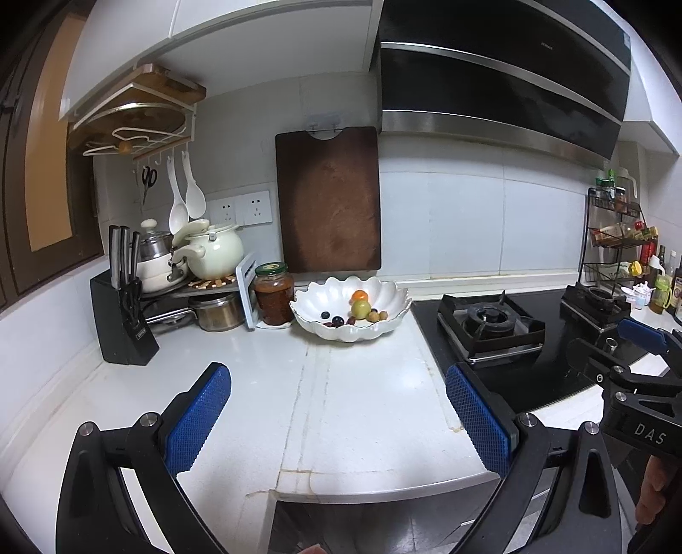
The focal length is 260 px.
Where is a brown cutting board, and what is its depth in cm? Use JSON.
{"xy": [327, 181], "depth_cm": 63.6}
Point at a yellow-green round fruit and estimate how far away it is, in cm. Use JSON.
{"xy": [361, 308], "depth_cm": 61.9}
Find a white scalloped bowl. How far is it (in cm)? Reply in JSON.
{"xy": [330, 297], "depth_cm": 71.7}
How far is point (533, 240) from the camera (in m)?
0.694
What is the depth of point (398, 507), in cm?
25.8
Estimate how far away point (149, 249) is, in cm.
55.3
